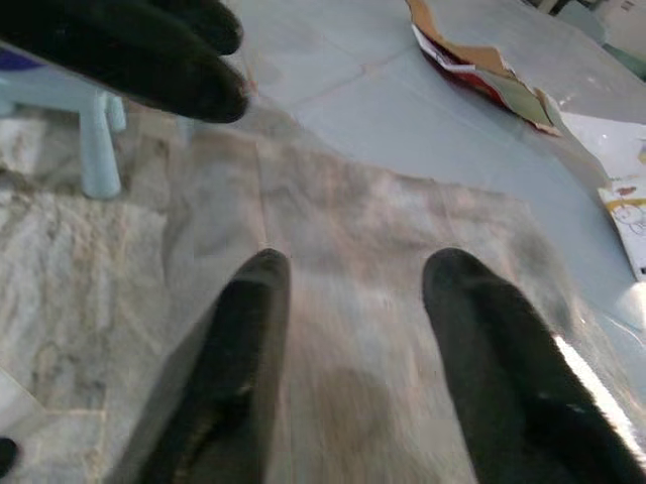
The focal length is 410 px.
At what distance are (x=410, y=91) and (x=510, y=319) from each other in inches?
9.55

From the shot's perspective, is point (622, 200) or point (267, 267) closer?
point (267, 267)

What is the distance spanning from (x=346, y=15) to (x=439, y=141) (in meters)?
0.145

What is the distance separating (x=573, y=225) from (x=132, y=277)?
87.9 cm

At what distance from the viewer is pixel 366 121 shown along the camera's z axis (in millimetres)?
231

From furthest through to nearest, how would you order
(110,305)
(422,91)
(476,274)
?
(110,305), (422,91), (476,274)

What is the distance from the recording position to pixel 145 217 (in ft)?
3.320

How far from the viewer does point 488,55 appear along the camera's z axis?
0.348 meters

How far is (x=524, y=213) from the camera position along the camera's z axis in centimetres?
23.5

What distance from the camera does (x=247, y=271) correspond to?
87mm

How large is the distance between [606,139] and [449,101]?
11.3cm

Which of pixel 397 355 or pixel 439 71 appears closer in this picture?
pixel 397 355

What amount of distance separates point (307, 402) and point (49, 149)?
1178 mm

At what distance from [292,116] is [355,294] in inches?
4.14

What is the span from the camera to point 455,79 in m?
0.321

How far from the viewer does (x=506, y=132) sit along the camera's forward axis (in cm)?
29.8

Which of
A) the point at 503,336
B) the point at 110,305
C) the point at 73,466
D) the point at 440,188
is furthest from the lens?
the point at 110,305

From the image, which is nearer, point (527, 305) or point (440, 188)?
point (527, 305)

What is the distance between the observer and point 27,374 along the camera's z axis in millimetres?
738

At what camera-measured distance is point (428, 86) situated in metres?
0.295

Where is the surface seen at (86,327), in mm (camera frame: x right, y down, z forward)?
(-470, 176, 819)

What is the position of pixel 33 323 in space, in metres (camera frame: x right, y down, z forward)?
(-0.555, 0.162, 0.790)

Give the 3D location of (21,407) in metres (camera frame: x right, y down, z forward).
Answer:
(-0.514, 0.289, 0.705)
